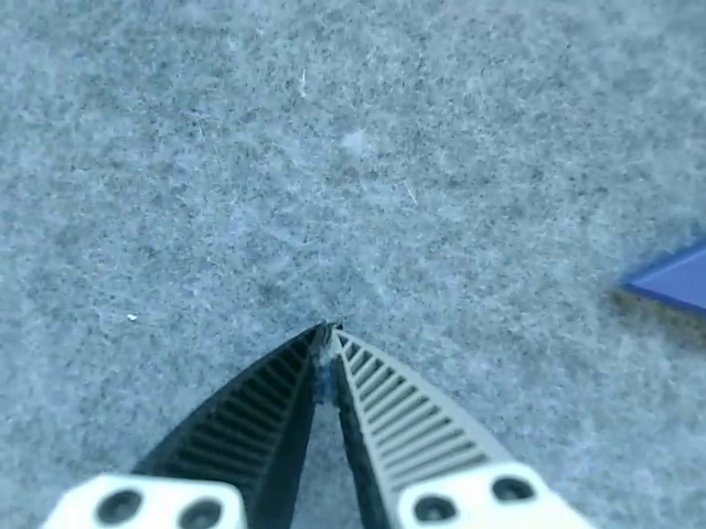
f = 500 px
the dark blue triangle @ (x=675, y=278) distance from lens: 4.4 inches
the point at (x=477, y=240) distance from lens: 5.0 inches
the point at (x=381, y=72) distance from lens: 5.2 inches
